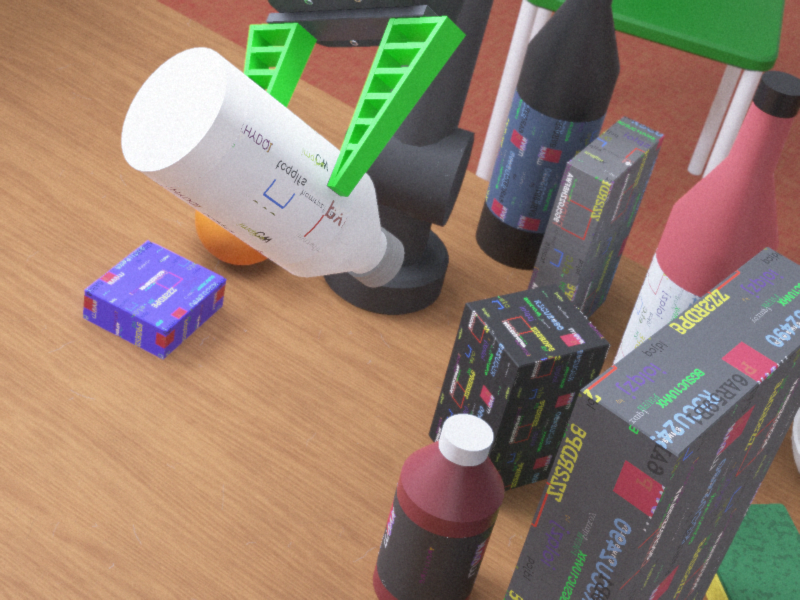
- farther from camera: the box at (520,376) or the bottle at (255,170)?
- The box
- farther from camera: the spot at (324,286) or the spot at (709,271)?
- The spot at (324,286)
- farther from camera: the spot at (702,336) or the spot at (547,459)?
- The spot at (547,459)
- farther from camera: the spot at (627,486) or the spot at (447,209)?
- The spot at (447,209)
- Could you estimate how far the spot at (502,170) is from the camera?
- Approx. 46.0 inches
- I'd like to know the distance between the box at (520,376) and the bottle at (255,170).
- Approx. 12.9 inches
